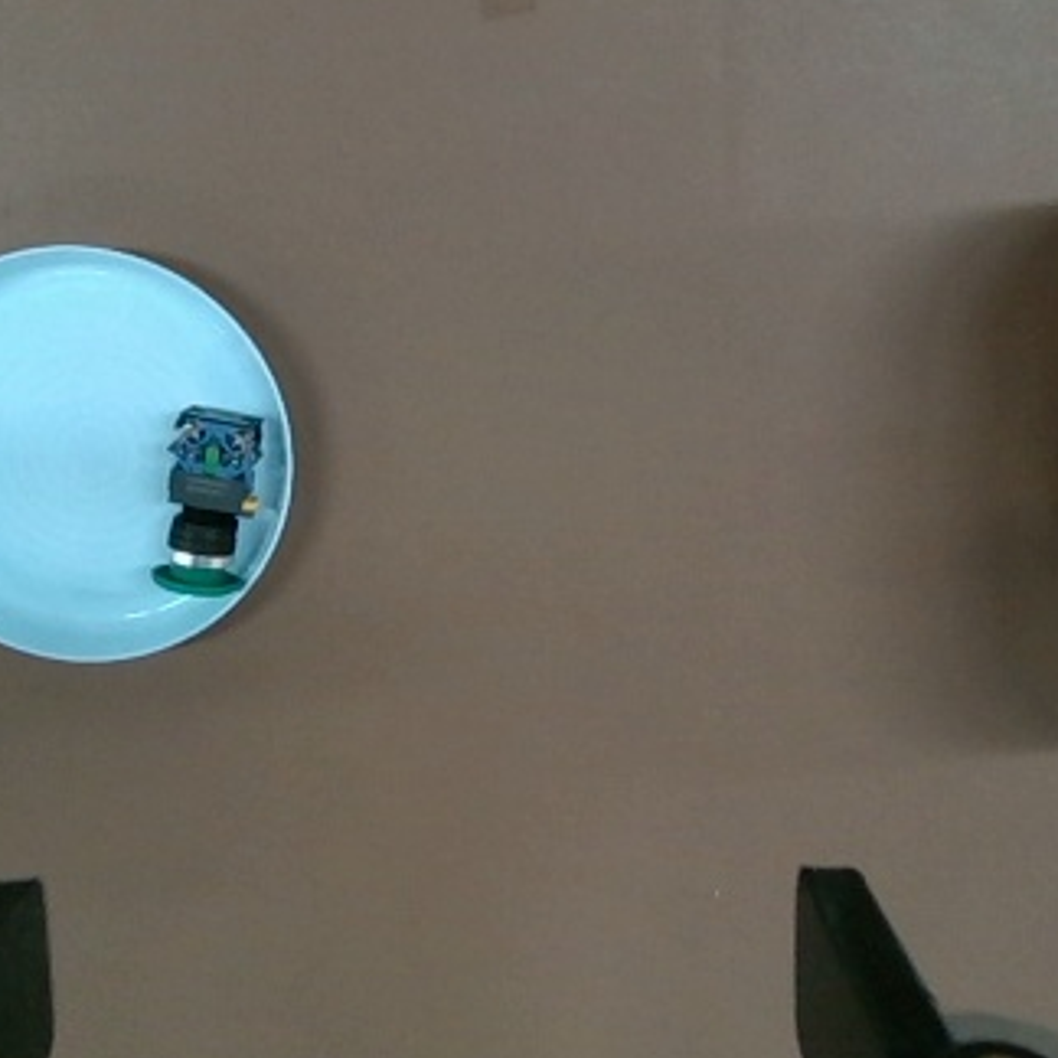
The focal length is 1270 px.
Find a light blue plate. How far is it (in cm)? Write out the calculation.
Pixel: (37, 383)
Endpoints: (80, 249), (80, 661)
Size in pixels = 661 − 249 = 412 px
True size ≈ 18.4 cm
Depth = focal length × true size / size in pixels = 1270 × 18.4 / 412 = 56.7 cm
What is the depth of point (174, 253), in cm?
55.4
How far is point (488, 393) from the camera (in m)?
0.568
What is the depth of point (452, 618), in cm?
58.6
